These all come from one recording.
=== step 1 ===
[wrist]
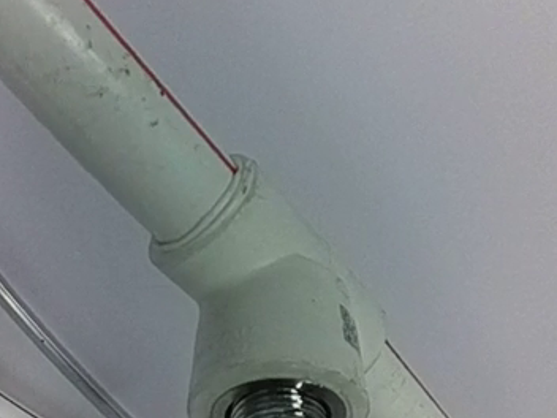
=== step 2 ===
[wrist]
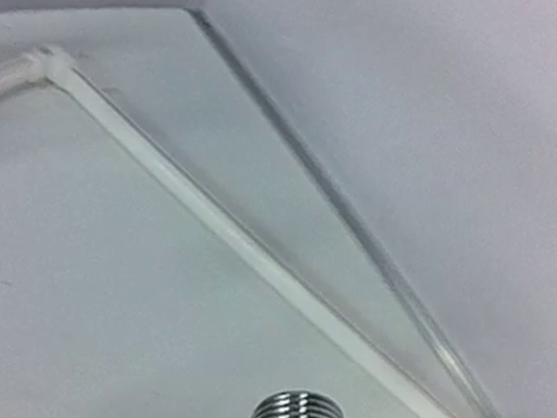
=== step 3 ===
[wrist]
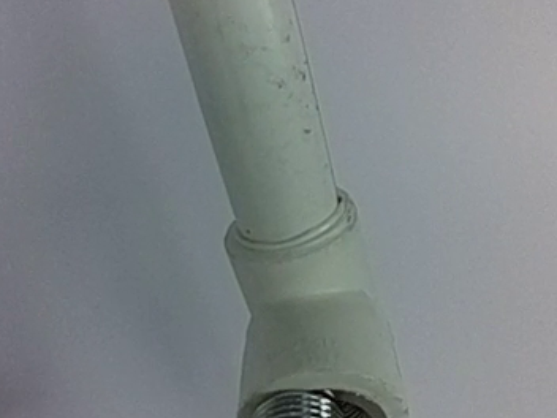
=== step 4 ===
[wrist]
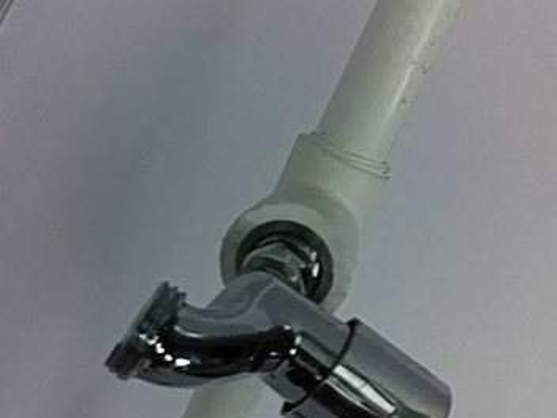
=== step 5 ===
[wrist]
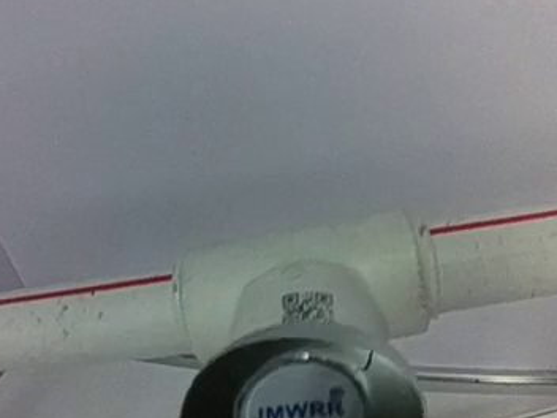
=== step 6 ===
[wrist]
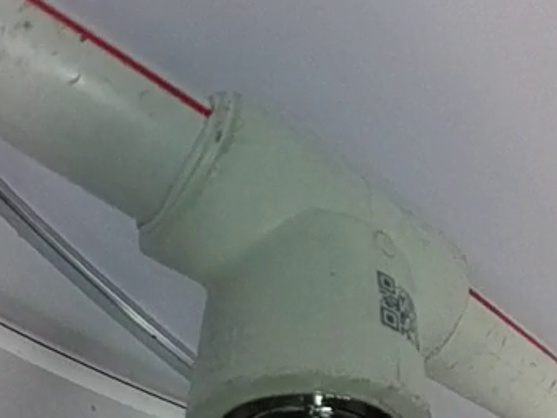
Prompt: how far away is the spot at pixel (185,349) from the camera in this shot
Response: 59 centimetres

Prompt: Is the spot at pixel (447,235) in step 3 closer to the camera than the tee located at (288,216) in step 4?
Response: no

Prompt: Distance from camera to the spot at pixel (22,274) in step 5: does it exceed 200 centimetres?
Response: no

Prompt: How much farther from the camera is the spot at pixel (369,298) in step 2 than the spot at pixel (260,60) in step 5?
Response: 9 centimetres

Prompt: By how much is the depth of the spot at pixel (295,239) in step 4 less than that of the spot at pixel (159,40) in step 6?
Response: 29 centimetres

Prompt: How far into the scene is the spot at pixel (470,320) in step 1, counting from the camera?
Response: 56 centimetres

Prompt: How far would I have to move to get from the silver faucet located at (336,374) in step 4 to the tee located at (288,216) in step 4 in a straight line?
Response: 6 centimetres

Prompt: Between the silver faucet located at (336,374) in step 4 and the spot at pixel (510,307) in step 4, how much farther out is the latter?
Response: 41 centimetres

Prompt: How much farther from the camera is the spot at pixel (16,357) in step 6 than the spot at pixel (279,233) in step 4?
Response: 27 centimetres

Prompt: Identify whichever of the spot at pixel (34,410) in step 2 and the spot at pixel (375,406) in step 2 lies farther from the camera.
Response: the spot at pixel (375,406) in step 2

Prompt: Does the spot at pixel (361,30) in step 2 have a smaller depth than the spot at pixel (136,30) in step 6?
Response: no

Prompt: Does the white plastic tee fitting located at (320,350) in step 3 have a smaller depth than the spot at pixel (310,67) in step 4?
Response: yes

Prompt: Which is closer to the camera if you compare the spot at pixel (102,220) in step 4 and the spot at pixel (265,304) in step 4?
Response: the spot at pixel (265,304) in step 4

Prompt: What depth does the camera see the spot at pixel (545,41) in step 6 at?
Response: 37 centimetres

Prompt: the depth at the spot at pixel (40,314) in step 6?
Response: 48 centimetres

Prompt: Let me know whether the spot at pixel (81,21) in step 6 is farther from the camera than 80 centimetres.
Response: no

